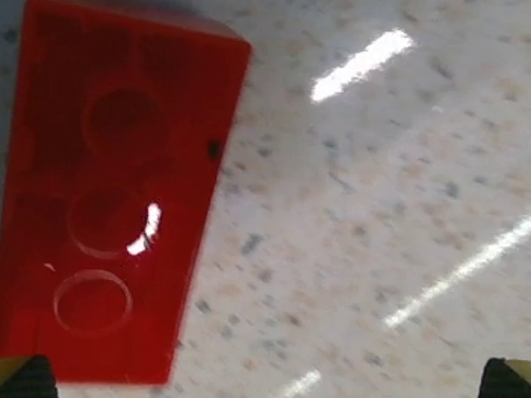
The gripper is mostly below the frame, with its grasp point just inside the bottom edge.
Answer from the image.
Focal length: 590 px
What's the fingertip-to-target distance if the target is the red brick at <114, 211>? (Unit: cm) around 3.7 centimetres
